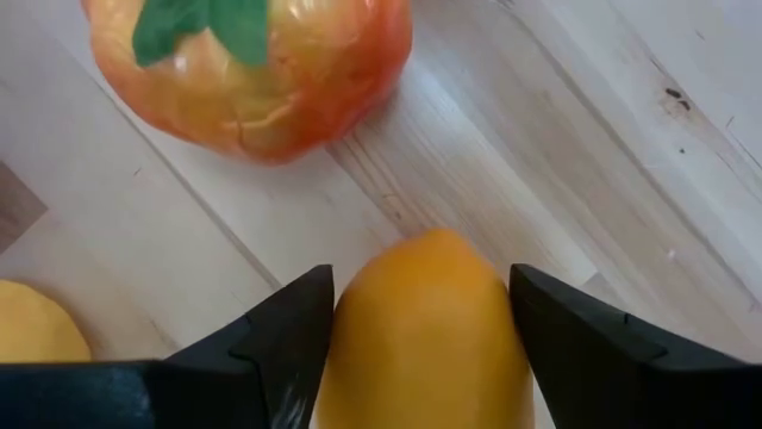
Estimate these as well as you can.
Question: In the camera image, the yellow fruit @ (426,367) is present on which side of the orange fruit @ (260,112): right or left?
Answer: right

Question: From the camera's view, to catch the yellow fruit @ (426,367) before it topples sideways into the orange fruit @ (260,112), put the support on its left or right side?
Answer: left

